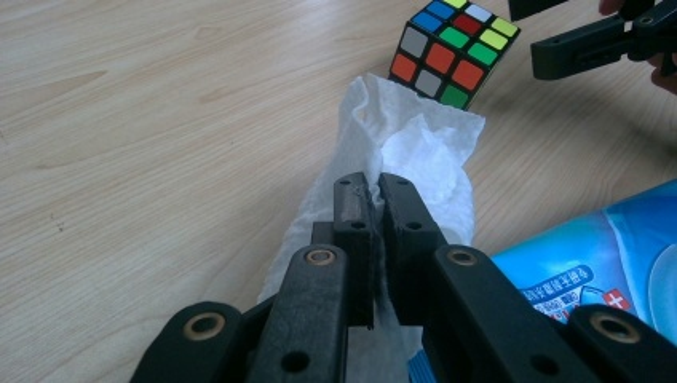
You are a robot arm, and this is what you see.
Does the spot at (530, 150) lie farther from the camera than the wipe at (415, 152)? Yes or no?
yes
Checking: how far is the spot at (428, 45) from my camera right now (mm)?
201
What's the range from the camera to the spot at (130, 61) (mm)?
225
